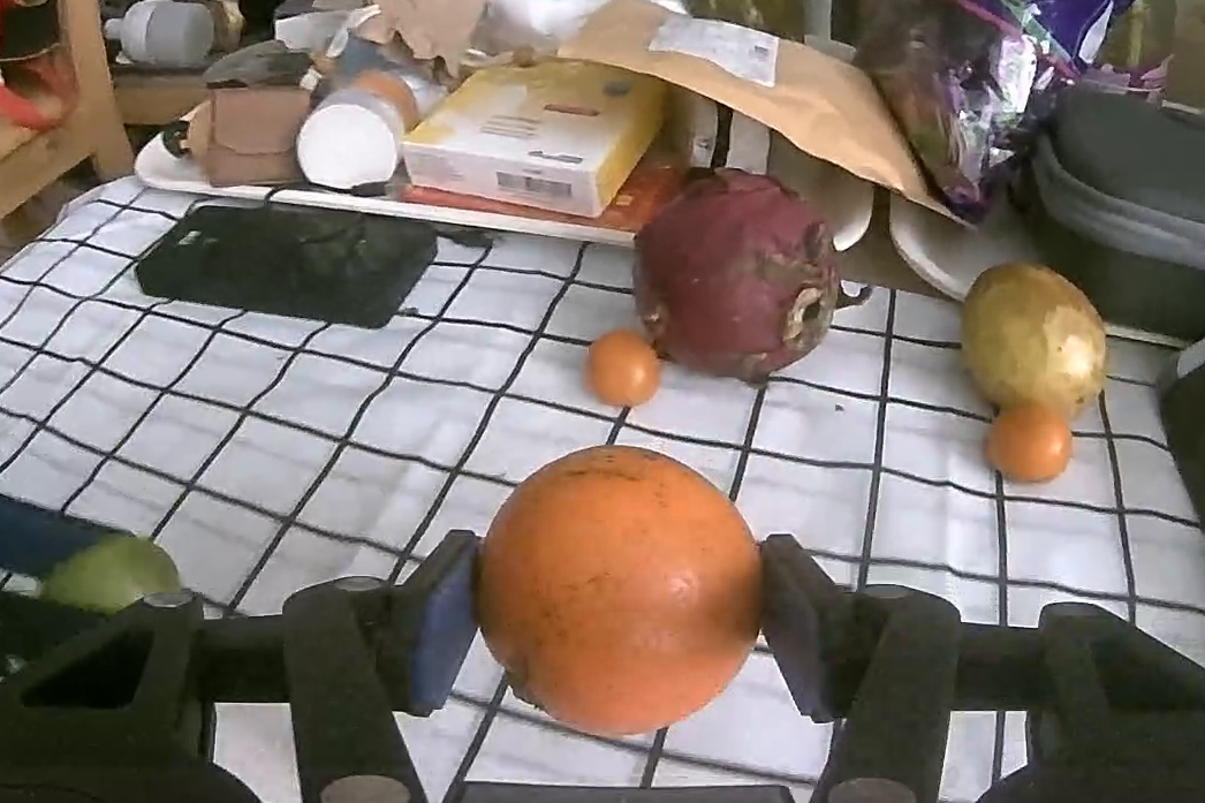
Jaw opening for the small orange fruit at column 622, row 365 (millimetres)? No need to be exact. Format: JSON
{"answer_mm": 27}
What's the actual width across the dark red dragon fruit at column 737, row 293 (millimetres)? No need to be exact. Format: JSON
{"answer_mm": 75}
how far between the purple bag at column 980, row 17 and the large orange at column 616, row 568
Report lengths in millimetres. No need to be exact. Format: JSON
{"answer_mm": 341}
